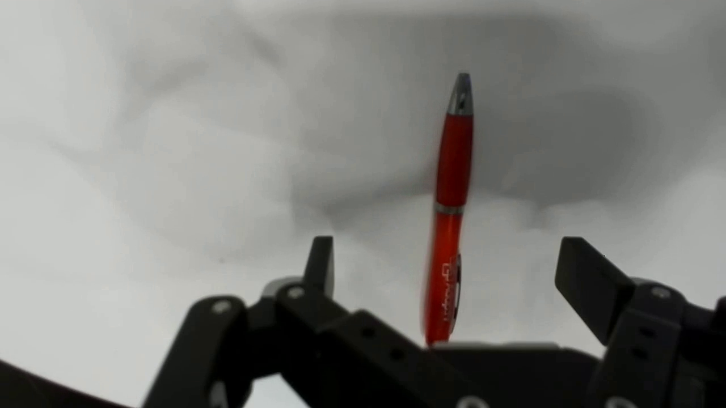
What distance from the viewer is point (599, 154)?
17.7 cm

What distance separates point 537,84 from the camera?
166mm

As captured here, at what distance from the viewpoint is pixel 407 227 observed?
0.189 metres

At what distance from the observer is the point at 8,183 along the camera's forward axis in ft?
0.591

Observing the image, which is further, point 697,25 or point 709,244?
point 709,244

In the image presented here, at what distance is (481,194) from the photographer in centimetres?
18.3

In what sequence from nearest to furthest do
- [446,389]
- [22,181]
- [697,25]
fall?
[446,389], [697,25], [22,181]

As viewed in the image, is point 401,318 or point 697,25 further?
point 401,318

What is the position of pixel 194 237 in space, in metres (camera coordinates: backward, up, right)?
(-0.191, -0.015, -0.078)

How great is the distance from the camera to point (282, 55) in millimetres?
162

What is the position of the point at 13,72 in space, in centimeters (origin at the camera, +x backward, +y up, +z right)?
(-16.3, 5.2, -13.8)

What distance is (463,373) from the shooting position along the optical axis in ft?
0.287

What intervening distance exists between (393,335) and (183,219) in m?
0.132

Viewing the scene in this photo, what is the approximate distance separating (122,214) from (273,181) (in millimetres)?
70

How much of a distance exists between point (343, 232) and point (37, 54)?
0.140 metres

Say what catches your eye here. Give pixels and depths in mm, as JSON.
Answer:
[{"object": "pen", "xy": [454, 165], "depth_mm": 168}]

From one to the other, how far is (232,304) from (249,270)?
0.091 m

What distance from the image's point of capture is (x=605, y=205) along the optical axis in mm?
186
